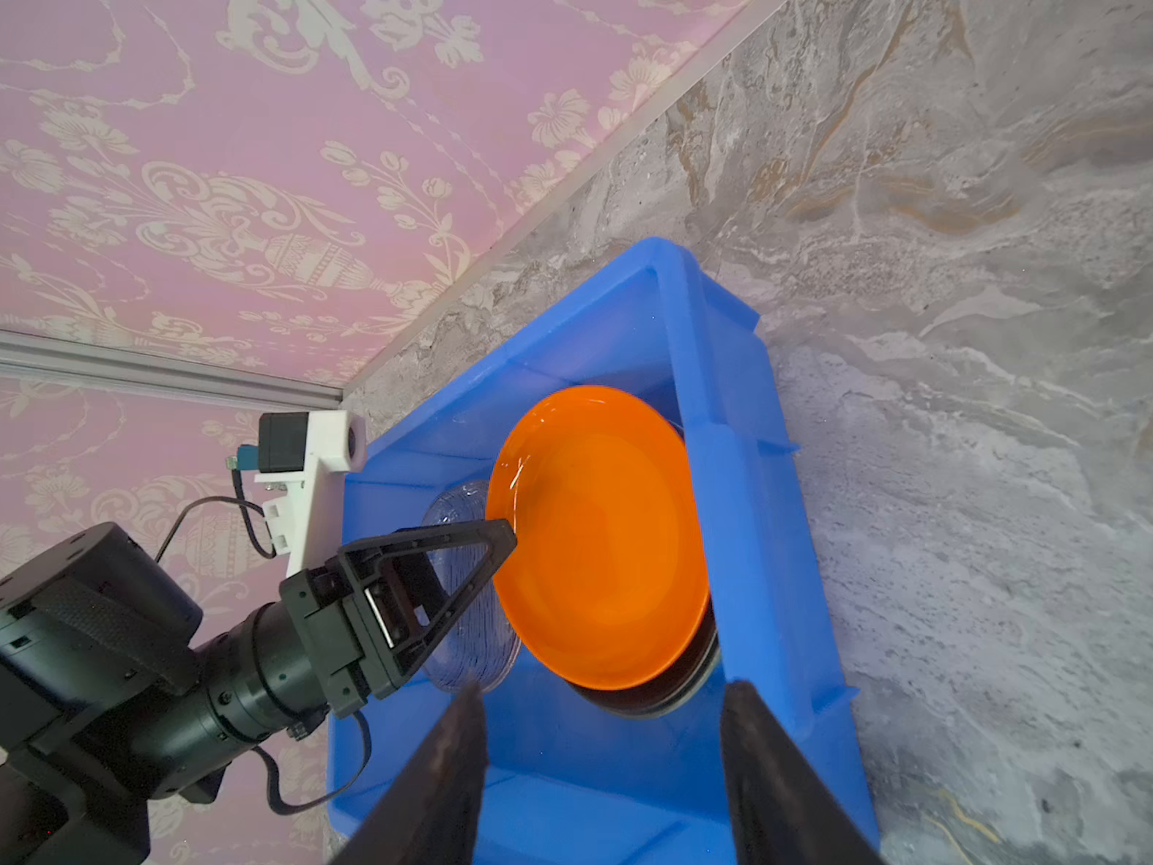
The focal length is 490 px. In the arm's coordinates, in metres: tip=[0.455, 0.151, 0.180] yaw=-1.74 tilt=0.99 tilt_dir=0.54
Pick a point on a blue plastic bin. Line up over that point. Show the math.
Blue plastic bin: at (604, 792)
Spot straight below the gripper: (768, 661)
Error right in the image ~ -0.158 m
Error up in the image ~ -0.102 m
Image right, in the arm's axes = (cos(yaw), sin(yaw)) = (cos(-1.74), sin(-1.74)) = (-0.168, -0.986)
Image up, in the arm's axes = (-sin(yaw), cos(yaw)) = (0.986, -0.168)
Move = error right * image right + error up * image up = -0.158 * (-0.168, -0.986) + (-0.102) * (0.986, -0.168) = (-0.074, 0.173) m
New position = tip + move = (0.455, 0.151) + (-0.074, 0.173) = (0.381, 0.324) m
Length of the move = sqrt((-0.074)**2 + 0.173**2) = 0.188 m
Lined up before moving (within 0.02 m)? 0.188 >= 0.02, so no
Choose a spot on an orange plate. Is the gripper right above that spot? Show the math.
Orange plate: at (604, 578)
Spot straight below the gripper: (768, 661)
Error right in the image ~ -0.127 m
Error up in the image ~ 0.015 m
Image right, in the arm's axes = (cos(yaw), sin(yaw)) = (cos(-1.74), sin(-1.74)) = (-0.168, -0.986)
Image up, in the arm's axes = (-sin(yaw), cos(yaw)) = (0.986, -0.168)
Move = error right * image right + error up * image up = -0.127 * (-0.168, -0.986) + 0.015 * (0.986, -0.168) = (0.036, 0.123) m
New position = tip + move = (0.455, 0.151) + (0.036, 0.123) = (0.491, 0.274) m
Length of the move = sqrt(0.036**2 + 0.123**2) = 0.128 m
Lined up (within 0.02 m)? 0.128 >= 0.02, so no
